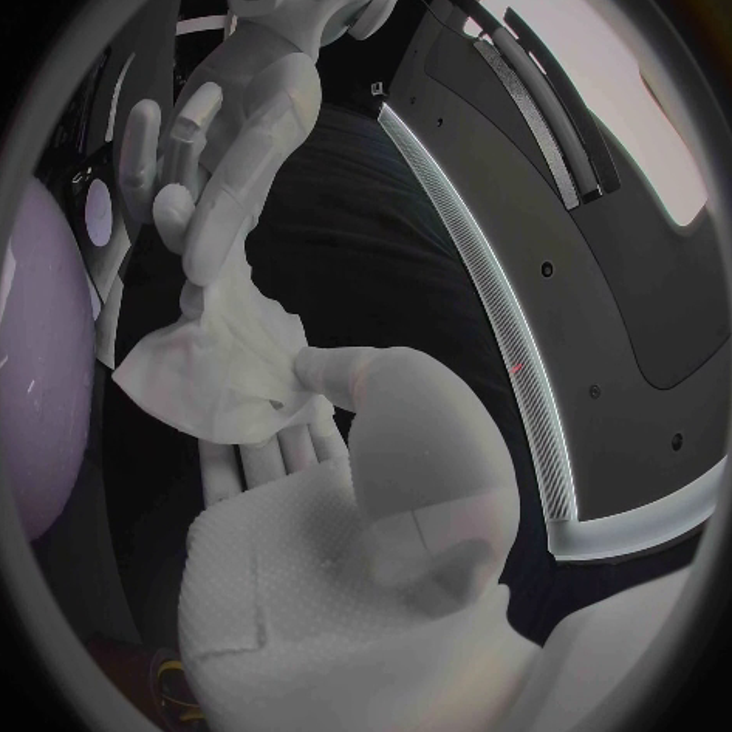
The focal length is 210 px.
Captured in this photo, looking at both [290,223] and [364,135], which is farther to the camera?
[364,135]

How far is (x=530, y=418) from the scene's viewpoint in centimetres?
92.9

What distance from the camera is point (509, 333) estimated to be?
1.02m

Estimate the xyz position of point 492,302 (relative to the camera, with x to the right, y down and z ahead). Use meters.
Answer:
(0.757, -0.300, 1.088)

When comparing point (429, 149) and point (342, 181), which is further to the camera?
point (429, 149)

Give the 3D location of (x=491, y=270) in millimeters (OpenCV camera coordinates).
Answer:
(777, -472, 1103)

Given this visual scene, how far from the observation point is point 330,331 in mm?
698

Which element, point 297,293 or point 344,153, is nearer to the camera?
point 297,293

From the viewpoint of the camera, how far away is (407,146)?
1566 millimetres

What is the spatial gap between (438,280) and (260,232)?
869 mm

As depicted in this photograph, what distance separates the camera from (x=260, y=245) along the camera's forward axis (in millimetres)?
695

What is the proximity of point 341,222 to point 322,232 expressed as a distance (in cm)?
12.9

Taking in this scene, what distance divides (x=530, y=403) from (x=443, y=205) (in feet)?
4.06

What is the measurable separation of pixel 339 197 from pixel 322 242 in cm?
34.2

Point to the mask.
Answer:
[211, 359]

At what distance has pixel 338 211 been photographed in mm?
925

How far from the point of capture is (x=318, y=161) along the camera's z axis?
1035mm

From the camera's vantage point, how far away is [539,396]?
0.91 meters
